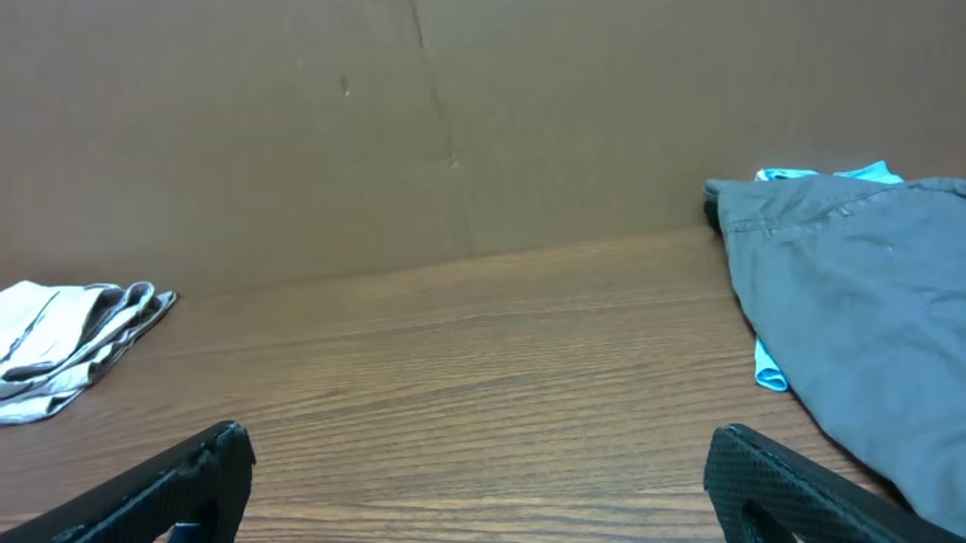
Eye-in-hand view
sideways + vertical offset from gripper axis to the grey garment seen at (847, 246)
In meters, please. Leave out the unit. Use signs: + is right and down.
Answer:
0.302, 0.077
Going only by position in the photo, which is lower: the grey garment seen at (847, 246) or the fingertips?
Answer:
the fingertips
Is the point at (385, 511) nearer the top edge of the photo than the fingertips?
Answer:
no
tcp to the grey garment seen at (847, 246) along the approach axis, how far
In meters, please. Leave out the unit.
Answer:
0.302
